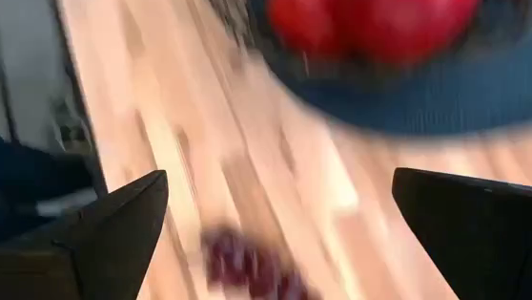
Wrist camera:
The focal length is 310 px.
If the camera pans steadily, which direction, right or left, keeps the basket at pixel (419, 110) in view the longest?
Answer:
Right
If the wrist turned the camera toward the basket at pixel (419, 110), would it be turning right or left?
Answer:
Right
